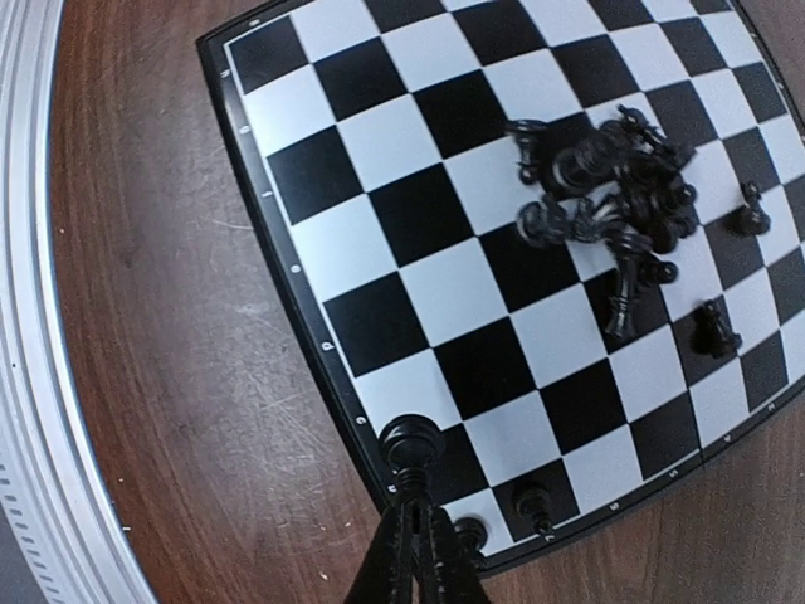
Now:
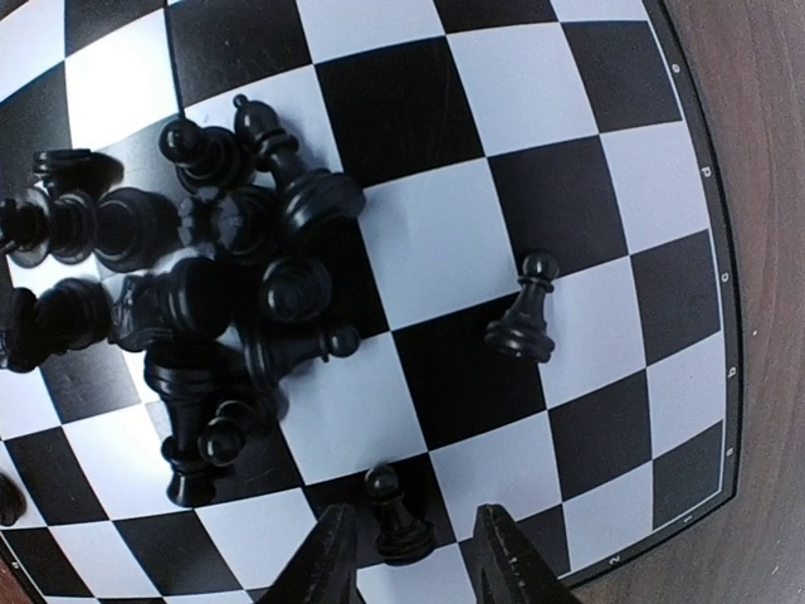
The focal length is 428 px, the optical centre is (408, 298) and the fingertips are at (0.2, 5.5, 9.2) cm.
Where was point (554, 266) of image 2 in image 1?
[759, 188]
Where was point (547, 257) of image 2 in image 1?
[756, 184]
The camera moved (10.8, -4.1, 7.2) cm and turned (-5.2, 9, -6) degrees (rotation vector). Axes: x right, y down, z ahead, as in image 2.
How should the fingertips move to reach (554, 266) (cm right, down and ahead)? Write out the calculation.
Match in image 1: (759, 188)
Lens distortion: too large to triangulate
Depth by eye ≈ 9.1 cm
Right of the camera = (x − centre x) × depth ÷ focal length = (554 − 408) × 9.1 ÷ 428 = 3.1 cm
Down from the camera = (y − centre y) × depth ÷ focal length = (266 − 298) × 9.1 ÷ 428 = -0.7 cm
From the fingertips = (right, down, depth) − fingertips = (3.1, -0.7, 9.1) − (0.2, 5.5, 9.2) = (2.9, -6.2, -0.1) cm
Is that point where the fingertips would close? no
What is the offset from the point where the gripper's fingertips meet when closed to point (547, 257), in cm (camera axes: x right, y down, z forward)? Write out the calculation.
Match in image 1: (756, 184)
Lens distortion: too large to triangulate
Depth by eye ≈ 9.0 cm
Right of the camera = (x − centre x) × depth ÷ focal length = (547 − 408) × 9.0 ÷ 428 = 2.9 cm
Down from the camera = (y − centre y) × depth ÷ focal length = (257 − 298) × 9.0 ÷ 428 = -0.9 cm
From the fingertips = (right, down, depth) − fingertips = (2.9, -0.9, 9.0) − (0.2, 5.5, 9.2) = (2.7, -6.4, -0.2) cm
Is that point where the fingertips would close? no
